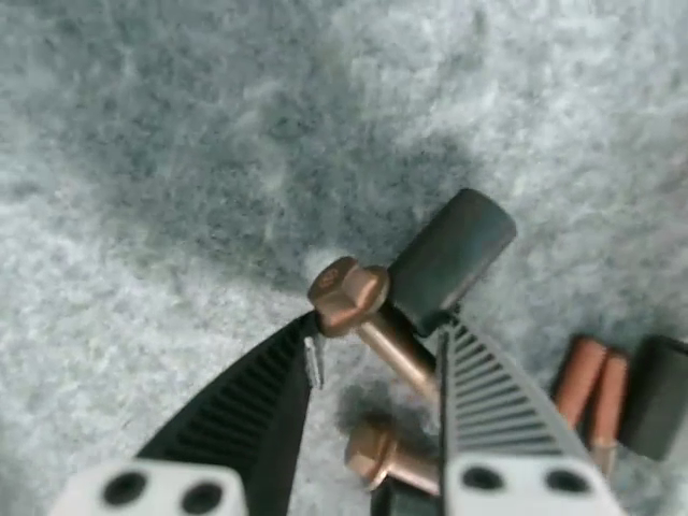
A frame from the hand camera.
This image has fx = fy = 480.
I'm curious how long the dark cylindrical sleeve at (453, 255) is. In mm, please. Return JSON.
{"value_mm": 34}
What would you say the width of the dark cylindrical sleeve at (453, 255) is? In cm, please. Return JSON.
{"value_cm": 1.8}
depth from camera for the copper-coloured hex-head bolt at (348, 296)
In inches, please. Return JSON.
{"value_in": 4.0}
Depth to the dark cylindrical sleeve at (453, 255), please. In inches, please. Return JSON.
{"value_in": 4.5}
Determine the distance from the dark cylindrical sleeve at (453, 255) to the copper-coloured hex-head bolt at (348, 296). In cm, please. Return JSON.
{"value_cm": 2.9}
